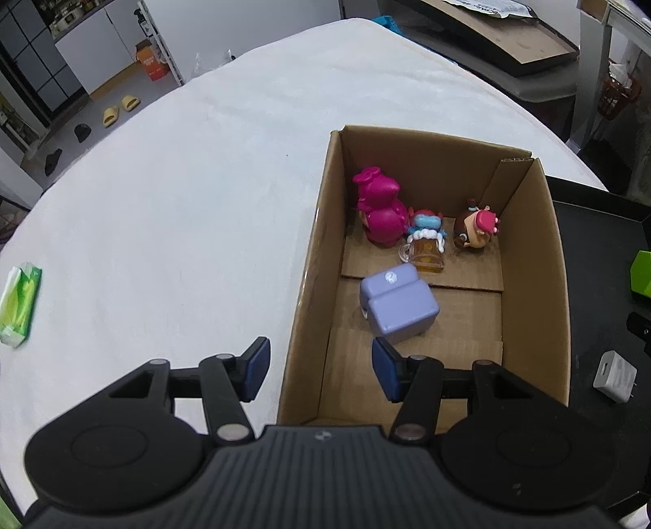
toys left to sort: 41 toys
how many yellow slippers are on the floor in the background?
there are two yellow slippers on the floor.
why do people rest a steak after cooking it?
resting it helps the meat hold on to its juices when you cut it.
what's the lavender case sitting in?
the open cardboard box
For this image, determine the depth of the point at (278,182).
30.9 centimetres
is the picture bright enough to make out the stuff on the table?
yes, it's lit well enough to see everything on the table clearly.
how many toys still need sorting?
there are 41 toys left to sort.
